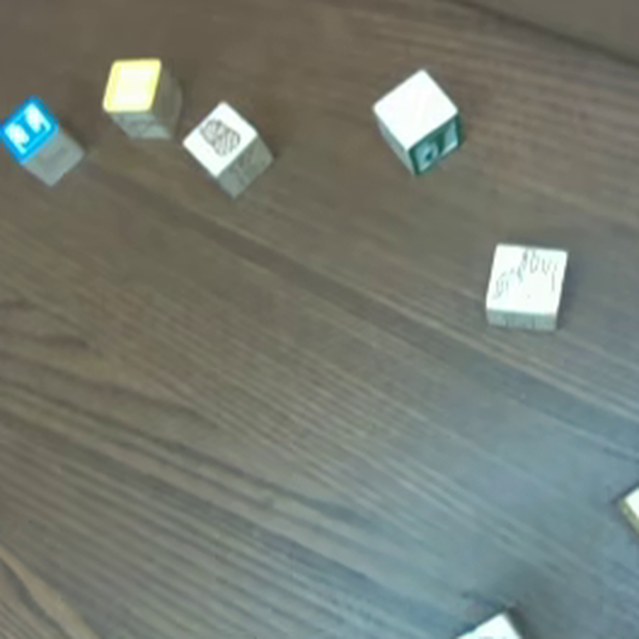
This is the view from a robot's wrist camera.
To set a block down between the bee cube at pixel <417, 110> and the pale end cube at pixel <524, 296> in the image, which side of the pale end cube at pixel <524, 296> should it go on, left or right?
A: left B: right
A

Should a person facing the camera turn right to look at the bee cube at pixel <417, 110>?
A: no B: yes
A

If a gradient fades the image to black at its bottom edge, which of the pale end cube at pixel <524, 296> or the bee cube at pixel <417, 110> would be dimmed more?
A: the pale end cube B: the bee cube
A

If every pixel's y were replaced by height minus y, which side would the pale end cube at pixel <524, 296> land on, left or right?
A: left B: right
B

